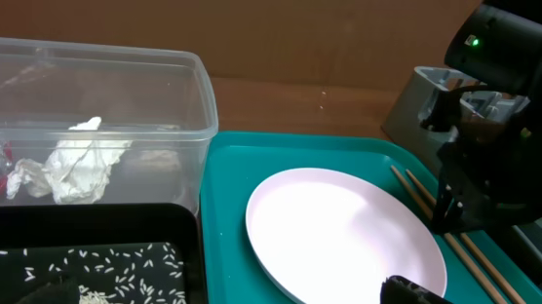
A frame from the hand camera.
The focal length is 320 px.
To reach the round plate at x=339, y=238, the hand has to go right.
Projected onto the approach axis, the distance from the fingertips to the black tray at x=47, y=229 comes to 13.9 centimetres.
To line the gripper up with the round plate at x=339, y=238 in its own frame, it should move 11.0 centimetres to the right and 12.4 centimetres down.
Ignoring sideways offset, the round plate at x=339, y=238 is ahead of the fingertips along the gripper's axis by 18.9 centimetres.
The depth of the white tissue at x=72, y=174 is 25.7 centimetres.
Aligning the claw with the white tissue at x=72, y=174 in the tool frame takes 12.9 centimetres to the left and 4.0 centimetres down.
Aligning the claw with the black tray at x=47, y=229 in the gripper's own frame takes 14.9 centimetres to the left and 7.9 centimetres down.
